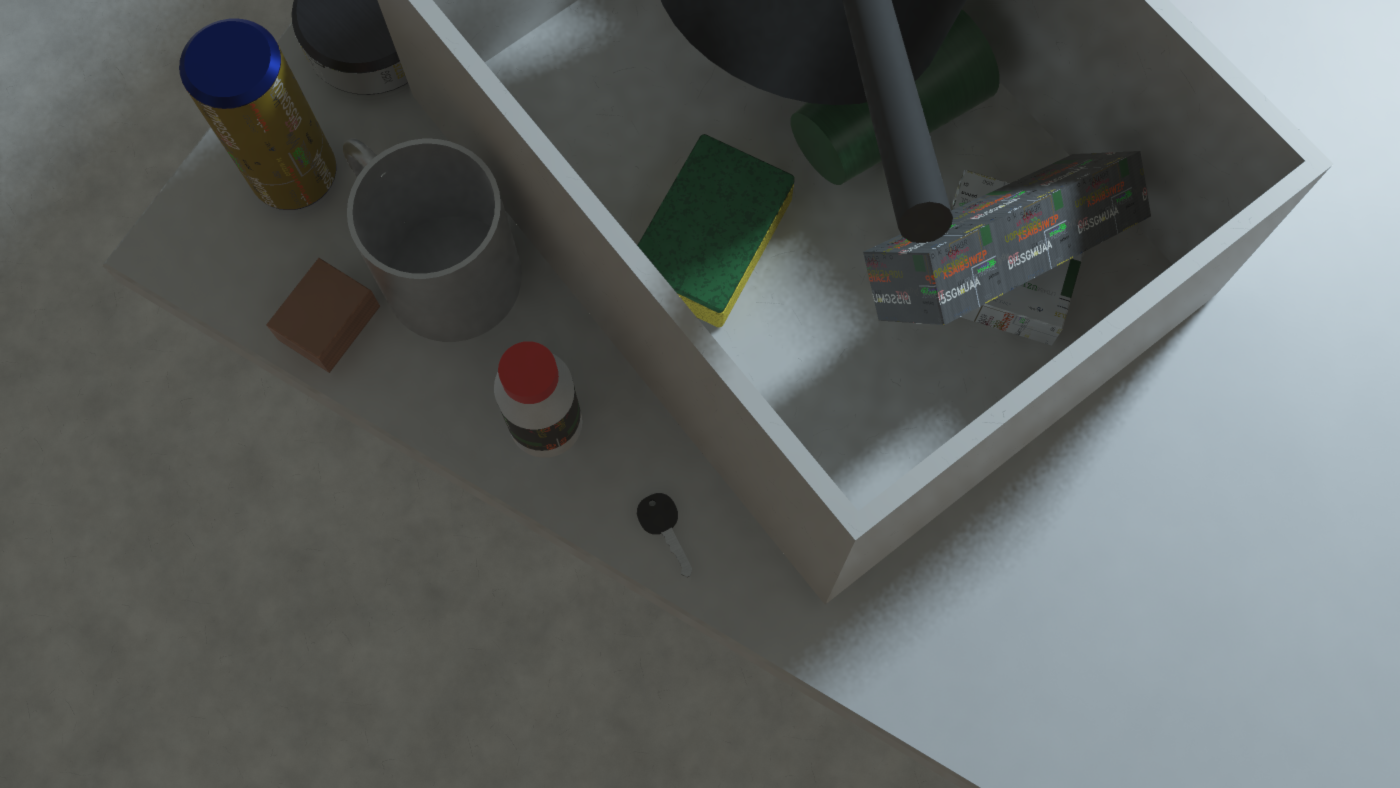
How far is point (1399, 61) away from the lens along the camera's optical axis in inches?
36.54

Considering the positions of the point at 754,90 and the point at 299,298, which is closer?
the point at 299,298

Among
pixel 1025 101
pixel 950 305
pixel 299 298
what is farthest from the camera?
pixel 1025 101

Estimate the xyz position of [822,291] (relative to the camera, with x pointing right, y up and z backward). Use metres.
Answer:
(0.072, 0.060, -0.879)

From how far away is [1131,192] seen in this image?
32.01 inches

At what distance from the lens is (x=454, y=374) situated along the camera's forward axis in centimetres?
86.6

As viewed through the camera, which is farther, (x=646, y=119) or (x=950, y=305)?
(x=646, y=119)

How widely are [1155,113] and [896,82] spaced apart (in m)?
0.231

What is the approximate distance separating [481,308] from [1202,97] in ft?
1.314

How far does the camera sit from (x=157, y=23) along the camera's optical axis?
1813 mm

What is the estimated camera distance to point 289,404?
65.56 inches

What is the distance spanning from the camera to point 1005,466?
0.849 m

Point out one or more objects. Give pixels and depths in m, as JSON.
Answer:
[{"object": "key", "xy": [663, 524], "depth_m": 0.836}, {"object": "box", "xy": [1008, 238], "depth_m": 0.756}]

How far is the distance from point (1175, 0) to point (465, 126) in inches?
17.92

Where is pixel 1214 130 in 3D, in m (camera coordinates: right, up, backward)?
(0.264, 0.135, -0.766)

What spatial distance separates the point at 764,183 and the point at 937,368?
147 mm

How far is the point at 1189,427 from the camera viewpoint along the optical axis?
2.809ft

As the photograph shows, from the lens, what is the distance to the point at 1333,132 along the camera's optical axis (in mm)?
913
